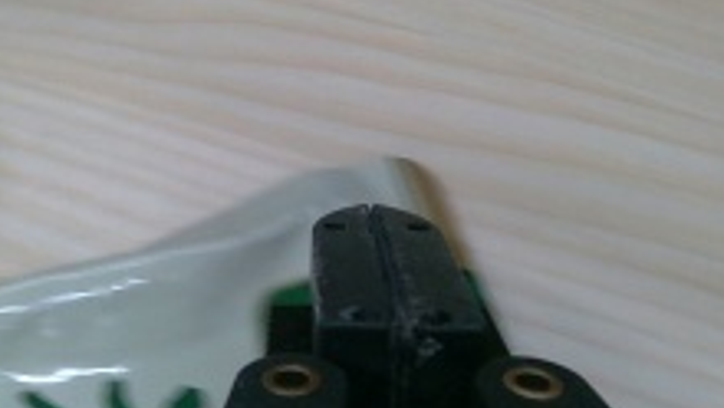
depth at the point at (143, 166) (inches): 6.8
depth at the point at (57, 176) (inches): 6.7
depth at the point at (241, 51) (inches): 7.6
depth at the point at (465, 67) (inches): 7.6
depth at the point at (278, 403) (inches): 2.7
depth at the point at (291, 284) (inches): 6.0
